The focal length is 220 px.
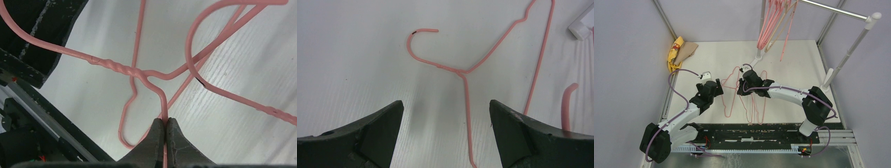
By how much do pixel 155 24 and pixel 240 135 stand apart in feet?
0.494

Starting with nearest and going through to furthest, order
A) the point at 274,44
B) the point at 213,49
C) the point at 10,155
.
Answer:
the point at 274,44
the point at 213,49
the point at 10,155

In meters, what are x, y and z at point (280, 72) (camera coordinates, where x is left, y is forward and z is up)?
(-0.118, 0.190, 0.011)

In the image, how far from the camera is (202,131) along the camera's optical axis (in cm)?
23.9

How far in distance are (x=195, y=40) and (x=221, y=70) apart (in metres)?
0.041

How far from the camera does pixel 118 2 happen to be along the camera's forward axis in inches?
11.02

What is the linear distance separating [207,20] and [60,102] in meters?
0.262

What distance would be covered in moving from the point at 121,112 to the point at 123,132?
0.027 metres

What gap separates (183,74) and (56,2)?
0.137 m

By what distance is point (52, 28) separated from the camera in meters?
0.168

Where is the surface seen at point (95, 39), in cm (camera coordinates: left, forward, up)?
(6.9, 30.7, 5.9)

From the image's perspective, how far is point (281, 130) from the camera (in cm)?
19.5

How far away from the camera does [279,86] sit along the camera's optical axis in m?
0.192

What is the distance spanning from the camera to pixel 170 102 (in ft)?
0.837

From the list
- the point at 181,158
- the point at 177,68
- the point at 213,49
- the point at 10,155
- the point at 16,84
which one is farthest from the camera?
the point at 16,84

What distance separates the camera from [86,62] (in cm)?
32.3

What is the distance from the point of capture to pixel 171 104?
255 mm

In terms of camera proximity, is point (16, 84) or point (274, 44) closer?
point (274, 44)

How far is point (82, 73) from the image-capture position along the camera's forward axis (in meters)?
0.330

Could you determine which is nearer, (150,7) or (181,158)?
(181,158)

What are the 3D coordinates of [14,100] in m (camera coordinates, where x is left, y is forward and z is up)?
(0.250, 0.440, -0.031)

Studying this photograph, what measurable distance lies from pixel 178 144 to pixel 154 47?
0.586 feet
